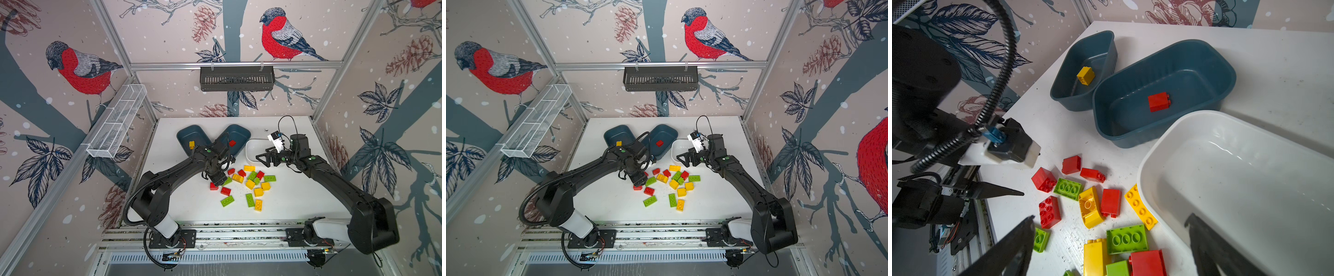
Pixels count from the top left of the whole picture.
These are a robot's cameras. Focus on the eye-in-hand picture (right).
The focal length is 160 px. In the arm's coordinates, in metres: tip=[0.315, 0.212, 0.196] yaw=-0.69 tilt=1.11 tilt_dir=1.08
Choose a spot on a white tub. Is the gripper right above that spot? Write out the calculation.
White tub: pixel (1143, 164)
Spot straight below the gripper: (1157, 238)
Gap right in the image: about 0.005 m (measured parallel to the ground, though from here the point appears left of the landing spot)
Gap up in the image: about 0.083 m
Image right, in the arm's axes = (cos(yaw), sin(yaw)) = (cos(-0.69), sin(-0.69)) = (0.771, -0.637)
Image up, in the arm's axes = (-sin(yaw), cos(yaw)) = (0.637, 0.771)
Move = gap right * image right + gap up * image up = 0.005 * (0.771, -0.637) + 0.083 * (0.637, 0.771) = (0.057, 0.061) m
Goal = tip + move = (0.315, 0.212) + (0.057, 0.061) = (0.372, 0.273) m
Length of the move = sqrt(0.057^2 + 0.061^2) = 0.083 m
Lined up (within 0.02 m)? 0.083 >= 0.02, so no
